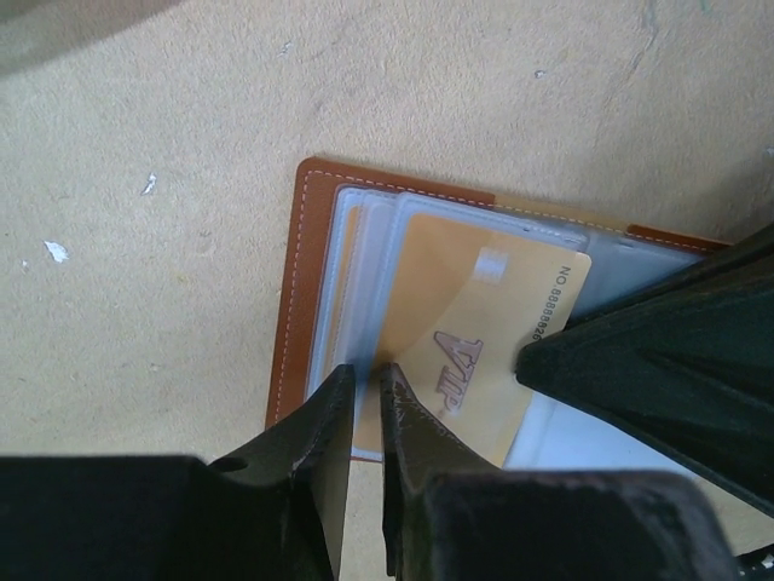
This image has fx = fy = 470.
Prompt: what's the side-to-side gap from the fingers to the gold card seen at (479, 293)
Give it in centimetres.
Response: 3.5 cm to the right

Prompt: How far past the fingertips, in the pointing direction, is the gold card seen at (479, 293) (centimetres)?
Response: 1.6 cm

